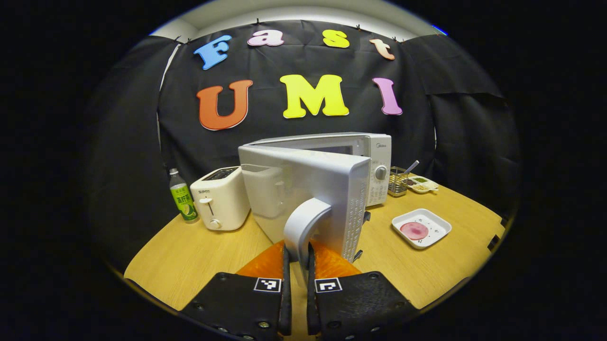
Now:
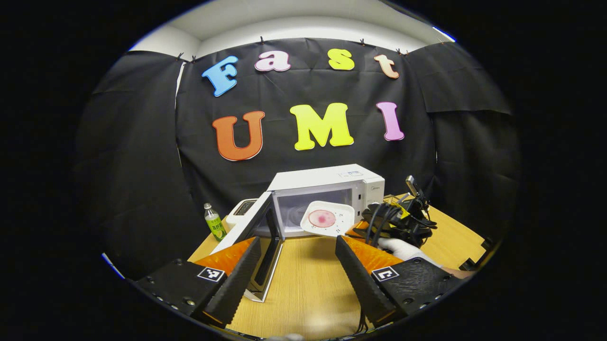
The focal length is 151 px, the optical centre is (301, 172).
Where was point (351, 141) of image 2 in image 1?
[346, 111]
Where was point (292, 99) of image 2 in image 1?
[283, 69]
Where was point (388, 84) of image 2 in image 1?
[384, 64]
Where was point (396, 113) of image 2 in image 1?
[393, 90]
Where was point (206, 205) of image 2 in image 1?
[173, 171]
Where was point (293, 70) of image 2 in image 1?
[286, 45]
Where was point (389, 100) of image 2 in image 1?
[386, 77]
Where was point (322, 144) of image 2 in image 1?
[314, 112]
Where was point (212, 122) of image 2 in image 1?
[197, 93]
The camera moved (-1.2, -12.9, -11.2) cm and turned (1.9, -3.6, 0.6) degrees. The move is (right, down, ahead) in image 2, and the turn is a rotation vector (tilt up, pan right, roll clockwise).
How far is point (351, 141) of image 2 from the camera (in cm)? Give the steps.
In image 1: (346, 111)
Lens distortion: too large to triangulate
Depth: about 81.8 cm
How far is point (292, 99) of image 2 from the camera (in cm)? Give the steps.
In image 1: (283, 69)
Lens distortion: too large to triangulate
Depth: about 76.2 cm
